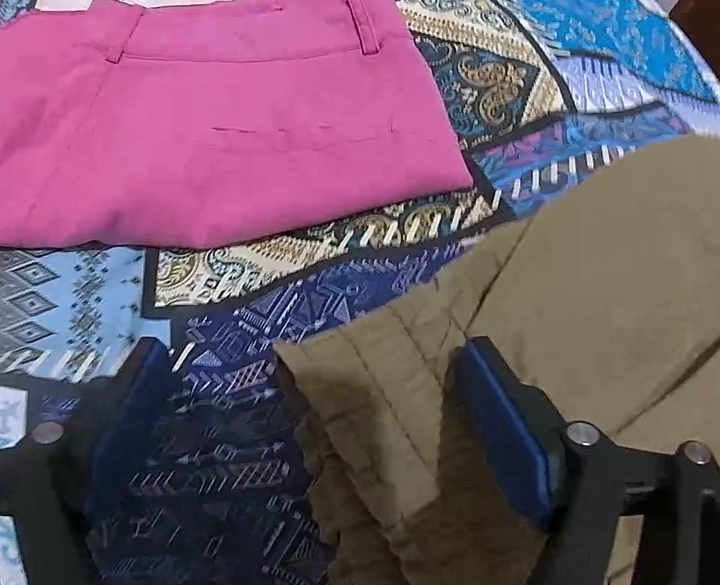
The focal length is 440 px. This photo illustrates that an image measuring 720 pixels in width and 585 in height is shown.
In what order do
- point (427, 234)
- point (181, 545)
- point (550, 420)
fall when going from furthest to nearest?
point (427, 234) → point (181, 545) → point (550, 420)

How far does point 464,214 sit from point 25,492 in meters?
0.18

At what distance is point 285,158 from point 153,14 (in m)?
0.14

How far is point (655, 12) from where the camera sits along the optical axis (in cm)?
32.5

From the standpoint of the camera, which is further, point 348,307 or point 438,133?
point 438,133

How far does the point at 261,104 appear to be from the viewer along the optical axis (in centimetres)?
20.7

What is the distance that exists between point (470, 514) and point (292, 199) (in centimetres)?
15.2

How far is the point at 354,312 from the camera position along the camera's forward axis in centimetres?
16.3

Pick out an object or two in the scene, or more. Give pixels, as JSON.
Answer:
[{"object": "khaki pants", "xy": [637, 311]}]

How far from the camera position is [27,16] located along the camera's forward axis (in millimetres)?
185

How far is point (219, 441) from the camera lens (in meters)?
0.15

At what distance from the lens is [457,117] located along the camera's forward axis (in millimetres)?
220

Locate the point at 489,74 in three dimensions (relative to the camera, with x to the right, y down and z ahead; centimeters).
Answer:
(7.6, -12.1, 22.2)

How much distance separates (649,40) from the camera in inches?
11.58

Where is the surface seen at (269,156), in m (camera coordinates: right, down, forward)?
(-0.043, -0.064, 0.201)

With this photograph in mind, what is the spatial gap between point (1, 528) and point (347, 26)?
0.993 feet

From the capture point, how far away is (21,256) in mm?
163

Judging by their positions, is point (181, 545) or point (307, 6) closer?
point (181, 545)
